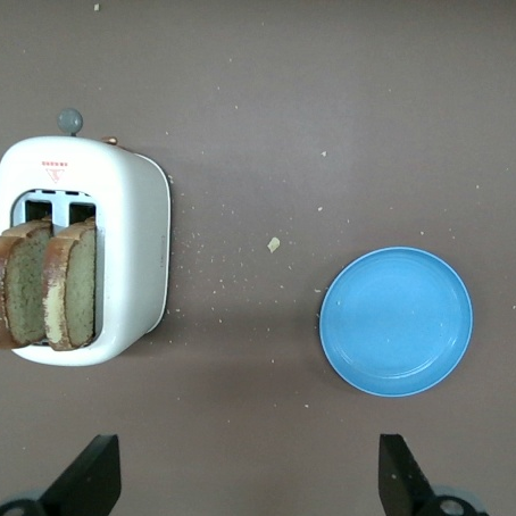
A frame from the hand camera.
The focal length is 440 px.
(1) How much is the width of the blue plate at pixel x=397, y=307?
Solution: 19.8 cm
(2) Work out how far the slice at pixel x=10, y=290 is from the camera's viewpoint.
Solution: 35.4 cm
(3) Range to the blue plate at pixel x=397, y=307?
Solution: 58.0 cm
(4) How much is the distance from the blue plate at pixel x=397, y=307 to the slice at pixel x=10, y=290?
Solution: 43.7 cm
